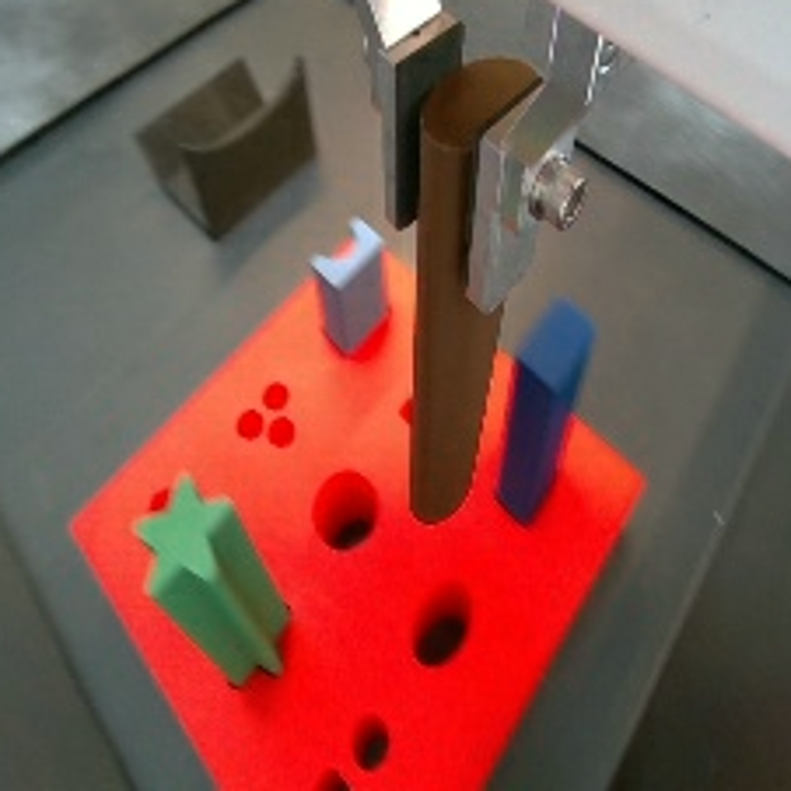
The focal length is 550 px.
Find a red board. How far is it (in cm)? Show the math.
Pixel: (414, 652)
Endpoints: (178, 411), (522, 710)
Apparent span = √((522 - 178)² + (710 - 411)²) = 456 px
Real span ≈ 23.2 cm
Distance from the camera = focal length · real span / apparent span = 550 · 23.2 / 456 = 28.0 cm
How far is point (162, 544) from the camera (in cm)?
19.1
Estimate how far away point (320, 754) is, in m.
0.250
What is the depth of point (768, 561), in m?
0.282
